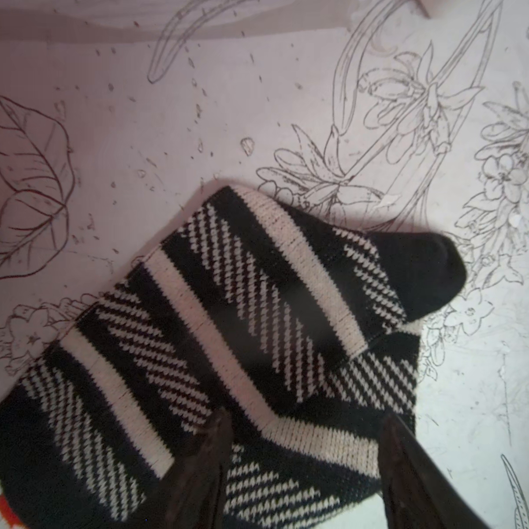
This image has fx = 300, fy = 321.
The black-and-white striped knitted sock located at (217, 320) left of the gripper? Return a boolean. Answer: true
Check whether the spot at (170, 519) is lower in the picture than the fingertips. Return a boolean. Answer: true
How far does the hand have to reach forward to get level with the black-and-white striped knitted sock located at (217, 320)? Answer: 2.5cm
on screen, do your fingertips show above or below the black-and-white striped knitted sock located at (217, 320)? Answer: below
